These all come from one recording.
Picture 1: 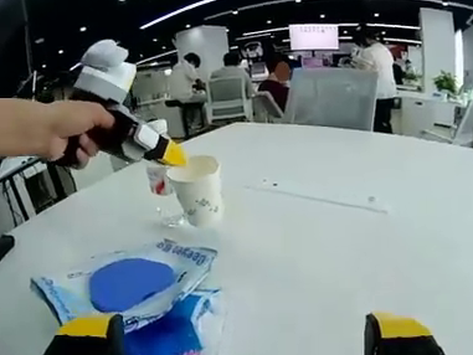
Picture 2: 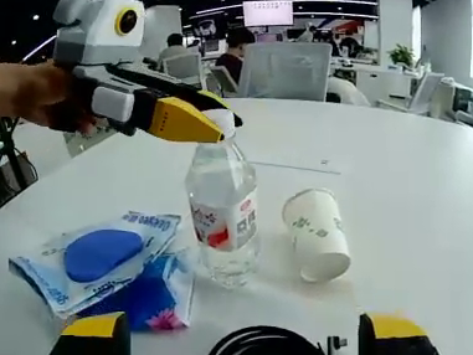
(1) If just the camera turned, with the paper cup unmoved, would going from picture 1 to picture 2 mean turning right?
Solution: No.
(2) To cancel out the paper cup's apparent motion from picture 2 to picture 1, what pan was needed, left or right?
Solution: Left.
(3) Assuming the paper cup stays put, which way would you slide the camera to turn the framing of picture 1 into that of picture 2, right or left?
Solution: Left.
